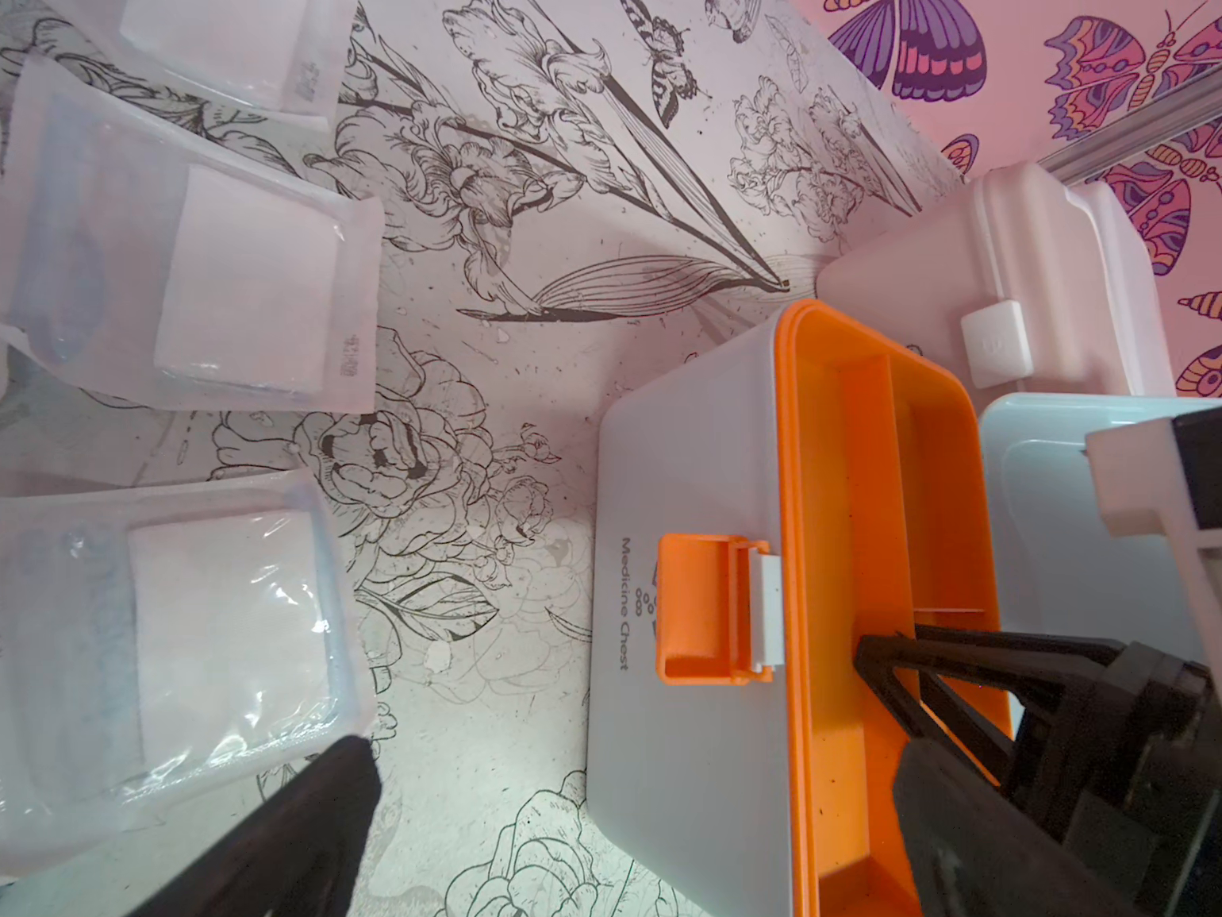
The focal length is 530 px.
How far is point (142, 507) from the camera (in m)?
0.18
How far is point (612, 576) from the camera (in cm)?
26.1
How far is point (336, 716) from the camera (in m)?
0.20
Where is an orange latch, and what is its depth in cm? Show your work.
Pixel: (704, 633)
Opposite edges: (657, 609), (755, 609)
Size in the image = 755 - 657 = 98 px
Actual size ~ 3.2 cm
Distance = focal length * actual size / size in the image = 530 * 3.2 / 98 = 17.3 cm
